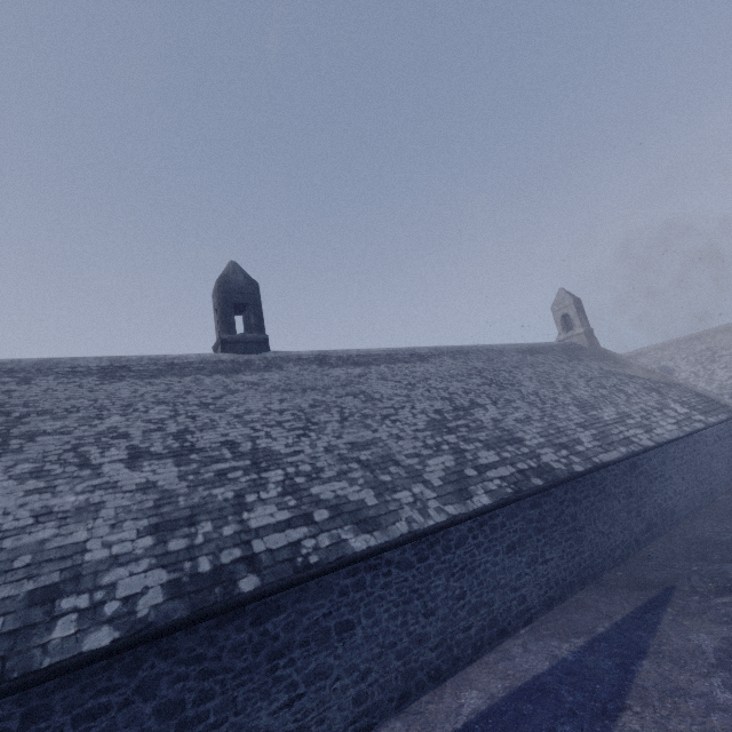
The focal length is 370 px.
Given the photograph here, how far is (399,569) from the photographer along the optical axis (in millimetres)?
7574

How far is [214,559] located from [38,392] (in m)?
7.30

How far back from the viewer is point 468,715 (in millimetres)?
6398

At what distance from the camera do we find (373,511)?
26.5ft

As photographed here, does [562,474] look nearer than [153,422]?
No

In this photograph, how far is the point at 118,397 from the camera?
10.1 meters

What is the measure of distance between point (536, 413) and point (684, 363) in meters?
27.1

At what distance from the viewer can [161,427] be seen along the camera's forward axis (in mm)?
9312

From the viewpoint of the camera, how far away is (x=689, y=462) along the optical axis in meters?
15.1

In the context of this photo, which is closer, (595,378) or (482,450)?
(482,450)

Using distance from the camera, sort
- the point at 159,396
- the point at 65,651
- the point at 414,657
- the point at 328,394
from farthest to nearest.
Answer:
the point at 328,394, the point at 159,396, the point at 414,657, the point at 65,651

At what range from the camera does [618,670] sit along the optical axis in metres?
6.76

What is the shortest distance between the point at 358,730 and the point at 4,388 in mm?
11359

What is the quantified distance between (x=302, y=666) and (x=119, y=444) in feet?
20.0

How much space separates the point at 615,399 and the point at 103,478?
64.4 feet

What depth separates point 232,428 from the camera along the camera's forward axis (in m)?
9.86

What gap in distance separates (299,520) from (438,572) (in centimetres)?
329

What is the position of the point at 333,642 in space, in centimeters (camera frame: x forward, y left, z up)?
(656, 58, -495)

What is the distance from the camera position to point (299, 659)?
6.22 metres

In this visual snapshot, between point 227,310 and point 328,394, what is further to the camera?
point 227,310

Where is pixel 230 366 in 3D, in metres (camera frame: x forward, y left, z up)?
(13.11, 4.85, -0.02)

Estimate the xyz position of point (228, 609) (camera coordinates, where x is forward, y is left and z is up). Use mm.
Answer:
(5777, 2176, -3837)

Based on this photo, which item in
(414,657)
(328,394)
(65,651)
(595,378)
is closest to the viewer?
(65,651)
